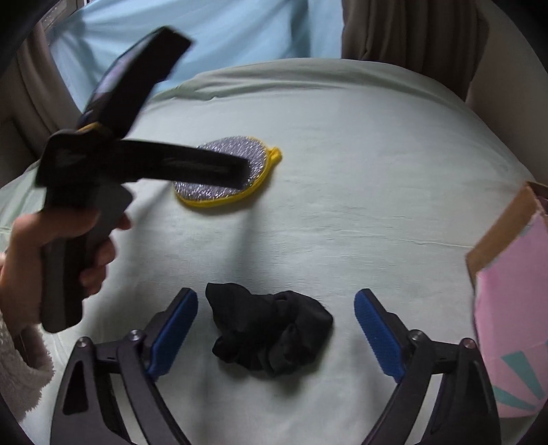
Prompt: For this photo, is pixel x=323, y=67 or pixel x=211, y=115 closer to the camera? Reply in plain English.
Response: Pixel x=211, y=115 is the nearer one.

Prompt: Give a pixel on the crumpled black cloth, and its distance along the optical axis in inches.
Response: x=270, y=335, 4 in

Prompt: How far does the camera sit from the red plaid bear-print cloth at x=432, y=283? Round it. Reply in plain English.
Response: The camera can't see the red plaid bear-print cloth from here.

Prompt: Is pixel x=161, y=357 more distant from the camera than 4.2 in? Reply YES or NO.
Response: NO

